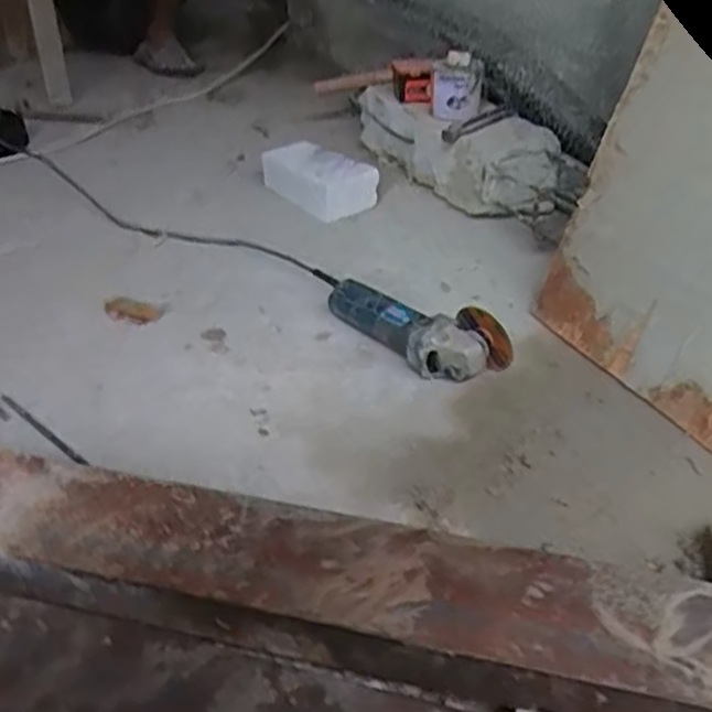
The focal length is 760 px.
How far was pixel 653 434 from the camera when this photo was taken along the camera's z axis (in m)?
0.922

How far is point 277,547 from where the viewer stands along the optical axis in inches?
25.87

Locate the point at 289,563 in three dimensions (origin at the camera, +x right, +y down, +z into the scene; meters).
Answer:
(-0.057, 0.177, 0.645)

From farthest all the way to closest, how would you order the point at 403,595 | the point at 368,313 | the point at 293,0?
the point at 293,0 → the point at 368,313 → the point at 403,595

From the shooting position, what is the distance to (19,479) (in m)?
0.711

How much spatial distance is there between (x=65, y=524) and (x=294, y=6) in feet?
5.866

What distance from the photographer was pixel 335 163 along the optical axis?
1351 millimetres

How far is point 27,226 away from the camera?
1.213 meters

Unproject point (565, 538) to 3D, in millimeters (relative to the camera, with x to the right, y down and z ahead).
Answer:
(219, 190, 792)

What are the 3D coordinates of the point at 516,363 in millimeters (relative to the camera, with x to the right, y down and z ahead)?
(211, 9, 1001)

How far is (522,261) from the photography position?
122.6 cm

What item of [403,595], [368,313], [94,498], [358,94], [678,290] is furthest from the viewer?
[358,94]

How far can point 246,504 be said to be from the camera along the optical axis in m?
0.702

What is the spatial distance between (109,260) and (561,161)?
0.751 metres

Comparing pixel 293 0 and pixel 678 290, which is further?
pixel 293 0

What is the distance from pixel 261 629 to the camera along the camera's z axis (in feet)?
2.039

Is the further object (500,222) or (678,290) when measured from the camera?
(500,222)

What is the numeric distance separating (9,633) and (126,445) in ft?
1.172

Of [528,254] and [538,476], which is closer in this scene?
[538,476]

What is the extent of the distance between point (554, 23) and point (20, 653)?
121.8 centimetres

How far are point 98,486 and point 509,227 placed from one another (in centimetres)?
83.2

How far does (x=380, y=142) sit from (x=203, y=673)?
45.87 inches

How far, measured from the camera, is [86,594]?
0.639 m
